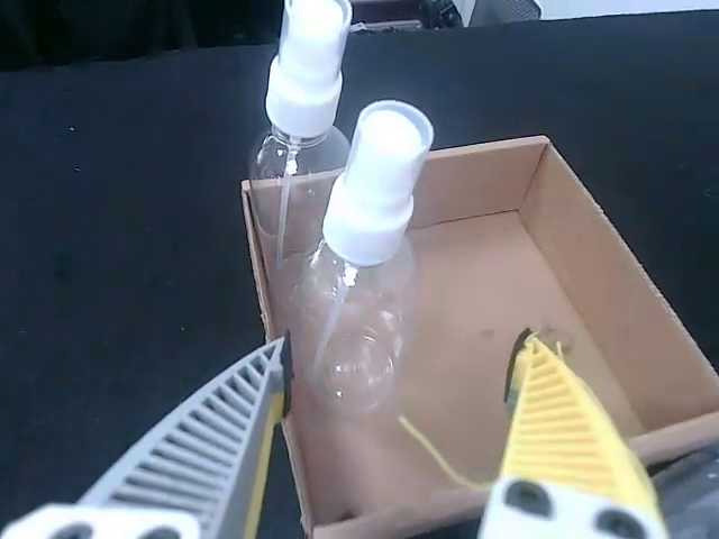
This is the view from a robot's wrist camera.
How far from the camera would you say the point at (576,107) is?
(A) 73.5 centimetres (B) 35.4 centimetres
B
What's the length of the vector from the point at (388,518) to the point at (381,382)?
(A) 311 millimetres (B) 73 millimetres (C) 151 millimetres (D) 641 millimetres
B
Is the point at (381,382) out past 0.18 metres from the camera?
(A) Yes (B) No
A
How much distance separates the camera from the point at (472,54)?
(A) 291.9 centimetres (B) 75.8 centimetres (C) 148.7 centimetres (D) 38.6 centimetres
D
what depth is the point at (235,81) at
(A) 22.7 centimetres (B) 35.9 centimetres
B
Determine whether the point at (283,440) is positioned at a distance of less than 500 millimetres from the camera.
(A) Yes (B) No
A
